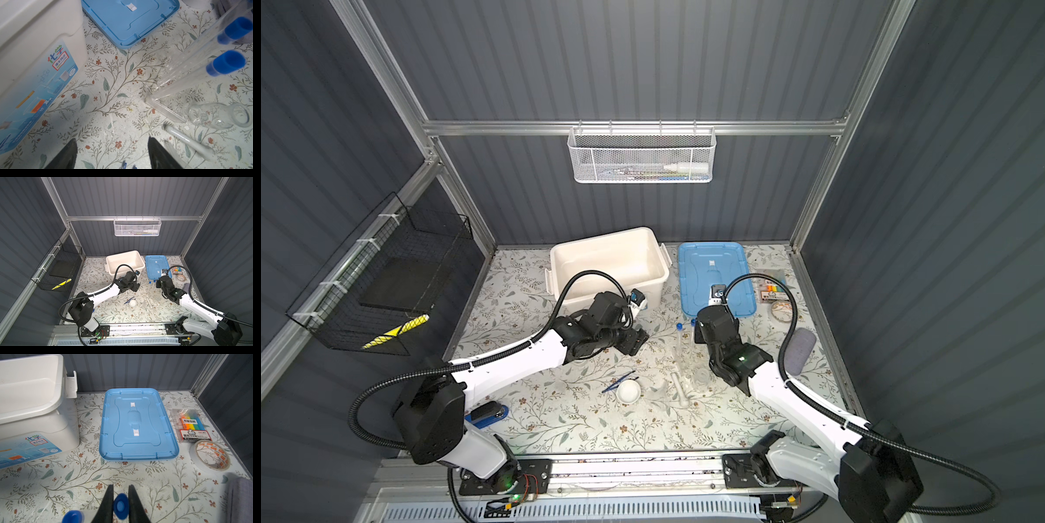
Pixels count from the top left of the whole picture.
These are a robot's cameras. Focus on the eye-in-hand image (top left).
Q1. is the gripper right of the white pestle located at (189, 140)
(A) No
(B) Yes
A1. A

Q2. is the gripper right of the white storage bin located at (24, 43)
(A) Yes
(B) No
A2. A

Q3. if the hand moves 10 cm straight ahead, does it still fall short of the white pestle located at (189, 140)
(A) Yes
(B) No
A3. B

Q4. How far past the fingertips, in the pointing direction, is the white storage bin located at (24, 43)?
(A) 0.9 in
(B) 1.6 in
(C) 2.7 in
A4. B

